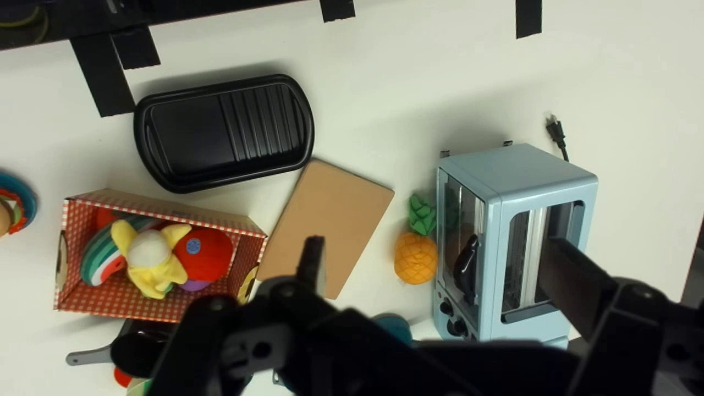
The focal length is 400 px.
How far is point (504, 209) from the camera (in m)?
0.585
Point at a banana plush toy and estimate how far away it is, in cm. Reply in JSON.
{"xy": [155, 268], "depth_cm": 54.5}
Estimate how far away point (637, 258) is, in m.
1.047
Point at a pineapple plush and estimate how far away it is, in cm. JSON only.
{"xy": [416, 249], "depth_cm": 73.7}
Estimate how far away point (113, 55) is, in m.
0.554
